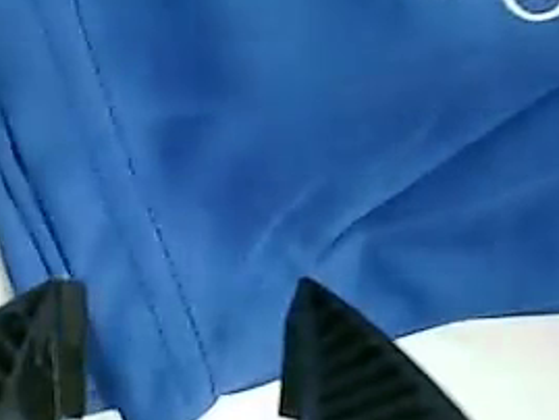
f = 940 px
the surface at (215, 173) distance to camera: 18.6 centimeters
the surface at (464, 136) depth (from camera): 18.9 centimeters
estimated depth of the surface at (464, 250): 20.5 centimeters
camera depth of the surface at (46, 389): 11.7 centimeters
the surface at (194, 375) depth estimate: 20.6 centimeters
distance from camera to the surface at (472, 310): 21.1 centimeters
the surface at (30, 269) depth value: 18.6 centimeters
